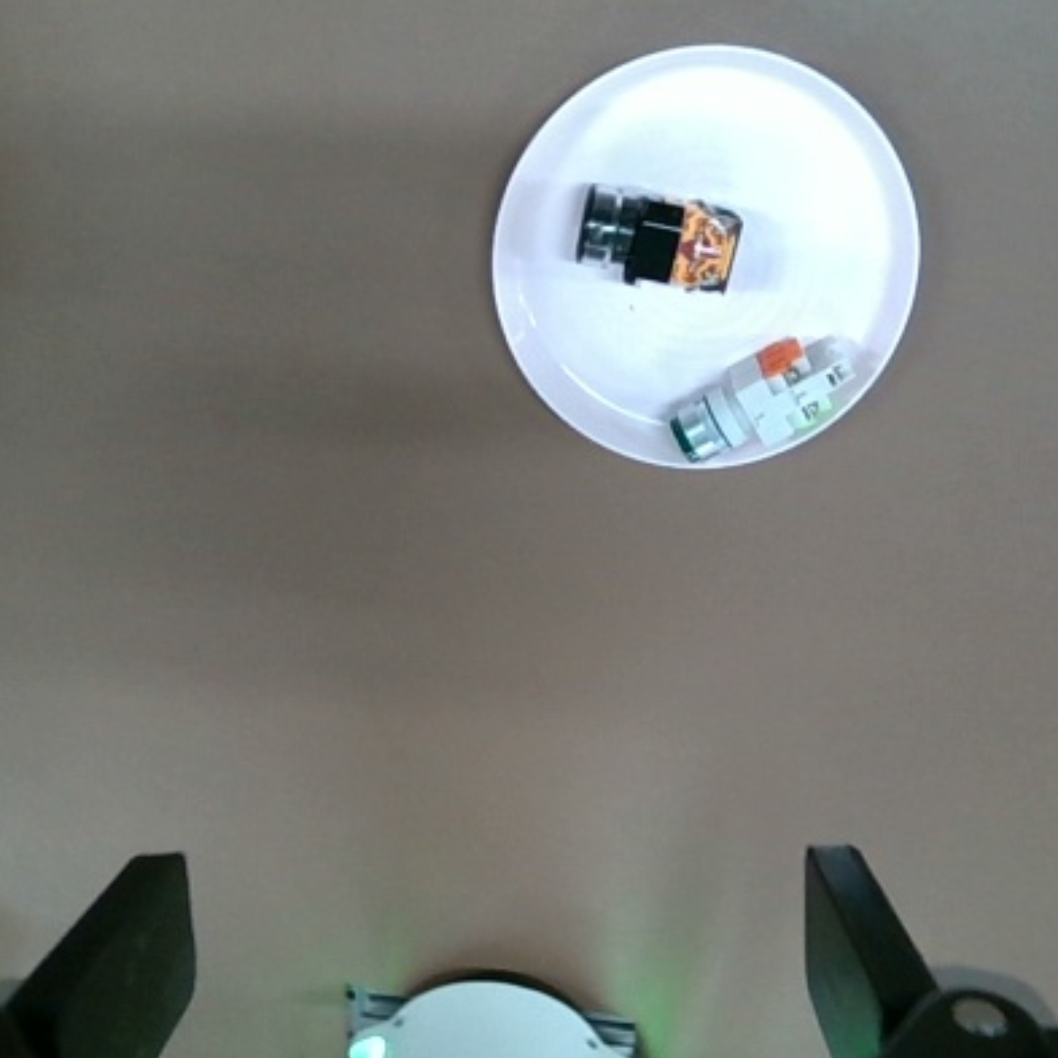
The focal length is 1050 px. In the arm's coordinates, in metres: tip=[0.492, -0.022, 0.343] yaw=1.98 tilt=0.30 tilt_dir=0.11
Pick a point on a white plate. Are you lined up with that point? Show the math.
White plate: pixel (827, 216)
Going straight down, the gripper lands at: (602, 323)
Error right in the picture ≈ 0.099 m
Error up in the picture ≈ 0.049 m
Picture right, in the arm's axes = (cos(yaw), sin(yaw)) = (cos(1.98), sin(1.98)) = (-0.398, 0.917)
Picture up, in the arm's axes = (-sin(yaw), cos(yaw)) = (-0.917, -0.398)
Move = error right * picture right + error up * picture up = 0.099 * (-0.398, 0.917) + 0.049 * (-0.917, -0.398) = (-0.084, 0.071) m
Target = tip + move = (0.492, -0.022) + (-0.084, 0.071) = (0.408, 0.049) m
Distance to move = sqrt((-0.084)^2 + 0.071^2) = 0.110 m
Lined up (within 0.02 m)? 0.110 >= 0.02, so no
